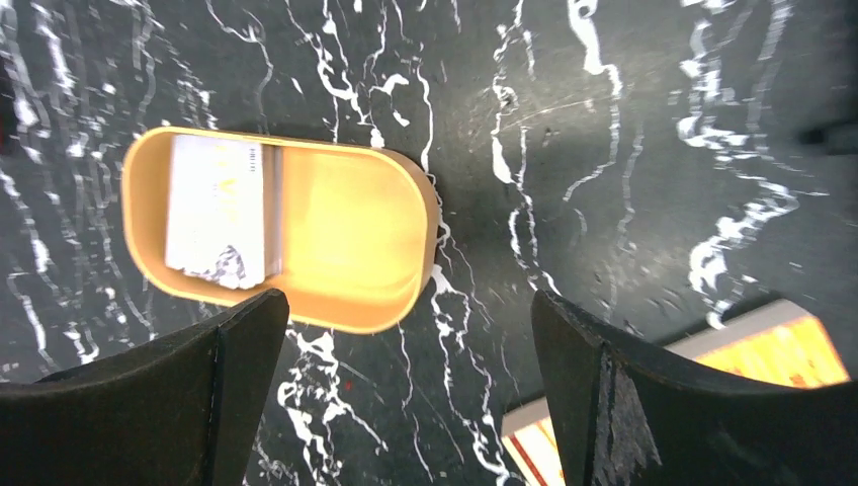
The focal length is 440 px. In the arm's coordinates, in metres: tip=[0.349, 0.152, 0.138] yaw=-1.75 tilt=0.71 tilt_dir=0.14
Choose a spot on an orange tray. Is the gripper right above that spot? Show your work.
Orange tray: pixel (349, 309)
Spot straight below the gripper: (467, 236)
Offset right in the picture ≈ -0.068 m
Offset up in the picture ≈ -0.044 m
Picture right, in the arm's axes = (cos(yaw), sin(yaw)) = (cos(-1.75), sin(-1.75)) = (-0.178, -0.984)
Picture up, in the arm's axes = (-sin(yaw), cos(yaw)) = (0.984, -0.178)
Move = offset right · picture right + offset up · picture up = -0.068 · (-0.178, -0.984) + (-0.044) · (0.984, -0.178) = (-0.031, 0.075) m
Goal = tip + move = (0.349, 0.152) + (-0.031, 0.075) = (0.318, 0.227) m
Distance to move = √((-0.031)² + 0.075²) = 0.081 m
Lined up (within 0.02 m)? 0.081 ≥ 0.02, so no
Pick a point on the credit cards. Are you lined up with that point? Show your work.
Credit cards: pixel (220, 208)
Spot straight below the gripper: (467, 236)
Offset right in the picture ≈ -0.144 m
Offset up in the picture ≈ 0.018 m
Picture right, in the arm's axes = (cos(yaw), sin(yaw)) = (cos(-1.75), sin(-1.75)) = (-0.178, -0.984)
Picture up, in the arm's axes = (-sin(yaw), cos(yaw)) = (0.984, -0.178)
Move = offset right · picture right + offset up · picture up = -0.144 · (-0.178, -0.984) + 0.018 · (0.984, -0.178) = (0.043, 0.138) m
Goal = tip + move = (0.349, 0.152) + (0.043, 0.138) = (0.392, 0.290) m
Distance to move = √(0.043² + 0.138²) = 0.145 m
Lined up (within 0.02 m)? 0.145 ≥ 0.02, so no
